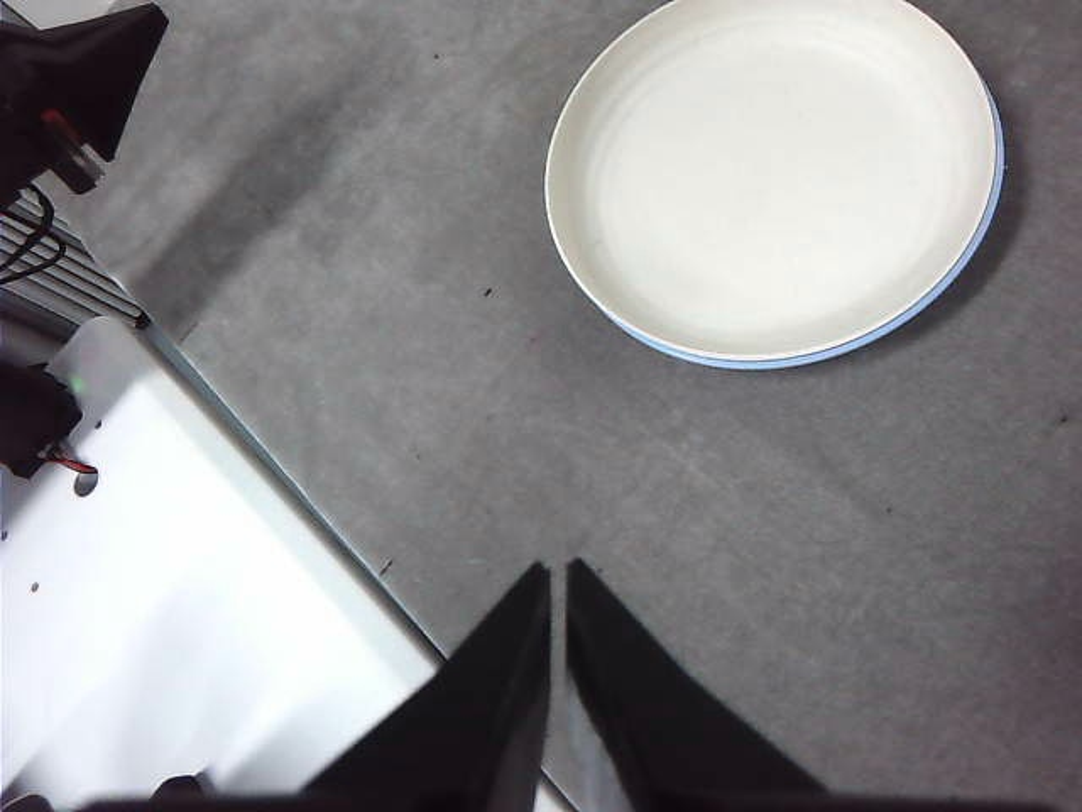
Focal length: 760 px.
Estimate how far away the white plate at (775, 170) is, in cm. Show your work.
Real span ≈ 20.6 cm
Edge pixels: (545, 185), (1001, 185)
Span in the image = 1001 - 545 = 456 px
Distance = focal length * real span / span in the image = 760 * 20.6 / 456 = 34.3 cm
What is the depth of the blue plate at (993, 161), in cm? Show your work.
Real span ≈ 20.6 cm
Edge pixels: (545, 185), (1001, 185)
Span in the image = 1001 - 545 = 456 px
Distance = focal length * real span / span in the image = 760 * 20.6 / 456 = 34.3 cm
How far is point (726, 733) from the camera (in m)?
0.075
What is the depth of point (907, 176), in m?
0.352
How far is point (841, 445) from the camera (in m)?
0.332
